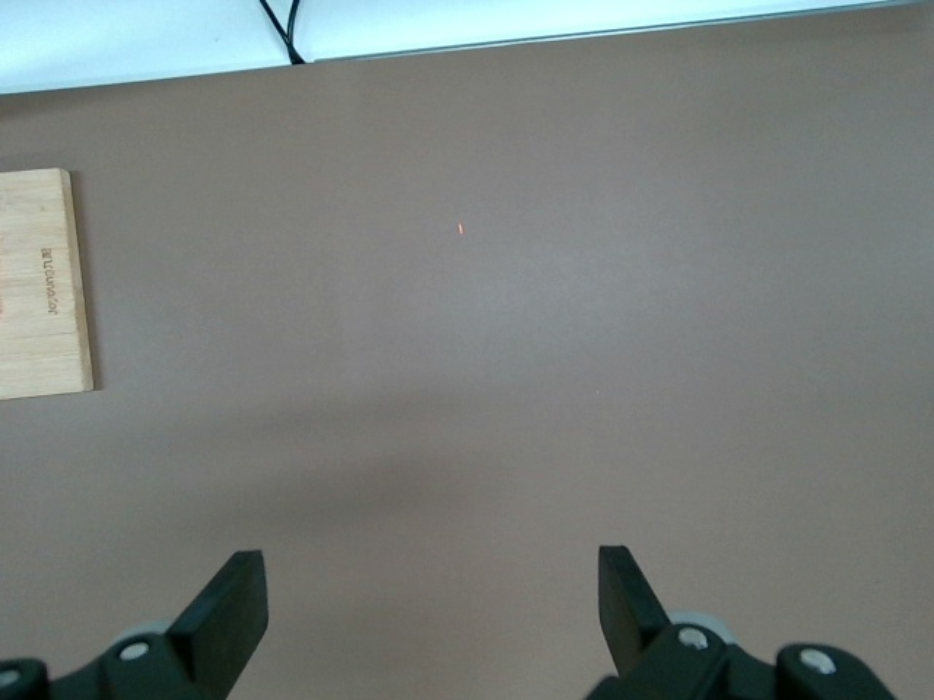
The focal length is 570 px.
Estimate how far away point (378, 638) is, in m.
0.62
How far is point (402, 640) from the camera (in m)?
0.62
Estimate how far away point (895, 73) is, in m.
0.61
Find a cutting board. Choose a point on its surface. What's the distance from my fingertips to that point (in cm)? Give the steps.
Where the fingertips would meet: pixel (433, 557), depth: about 16.4 cm
Cutting board: pixel (44, 324), depth: about 59.1 cm
Forward = object depth - fingertip depth = 59.1 - 16.4 = 42.7 cm
Right of the fingertips: about -44.0 cm
Down from the fingertips: about -8.9 cm
Total distance = sqrt(forward^2 + right^2 + down^2) = sqrt(42.7^2 + (-44.0)^2 + (-8.9)^2) = 62.0 cm
